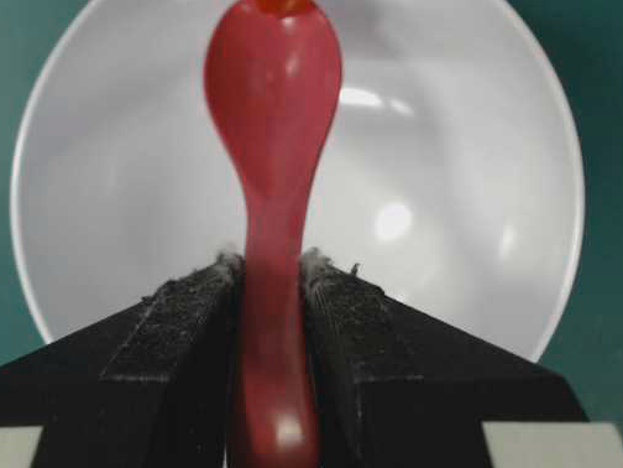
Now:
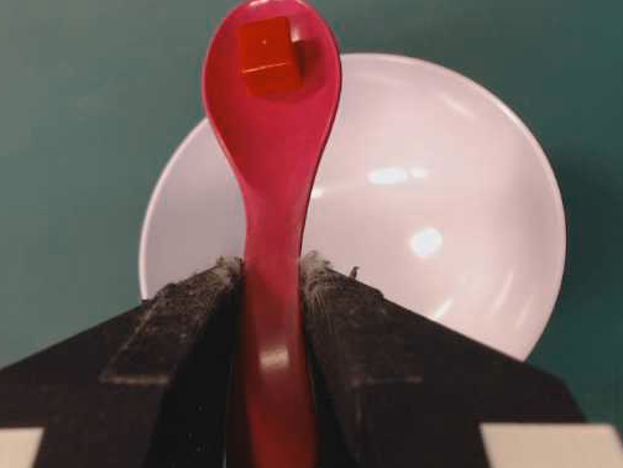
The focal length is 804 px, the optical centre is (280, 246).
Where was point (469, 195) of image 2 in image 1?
[453, 109]
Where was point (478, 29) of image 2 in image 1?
out of view
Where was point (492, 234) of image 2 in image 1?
[479, 172]
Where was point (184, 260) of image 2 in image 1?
[77, 207]
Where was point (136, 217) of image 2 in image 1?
[14, 86]
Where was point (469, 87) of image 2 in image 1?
out of view
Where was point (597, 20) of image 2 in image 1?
out of view
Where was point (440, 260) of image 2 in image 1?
[408, 184]
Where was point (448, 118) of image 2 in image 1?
[435, 12]
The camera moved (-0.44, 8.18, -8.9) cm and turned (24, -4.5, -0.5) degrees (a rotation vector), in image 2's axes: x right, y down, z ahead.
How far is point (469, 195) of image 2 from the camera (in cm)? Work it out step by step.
Match in image 1: (453, 109)
Lens distortion: small
Without the rotation = (453, 109) rotated by (-24, 4.5, 0.5) degrees = (525, 454)
Parallax in y = 454 − 195 = 259 px
Pixels from centre = 454 − 246 = 208 px
Depth = (focal length × move down − pixels from centre × move ahead) / parallax = (804 × 8.18 − 208 × (-8.9)) / 259 = (6576.72 − (-1851.2)) / 259 = 8427.92 / 259 = 32.5 cm
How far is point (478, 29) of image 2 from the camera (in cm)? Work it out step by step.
Match in image 1: out of view, so can't triangulate
Depth ≈ 38.8 cm
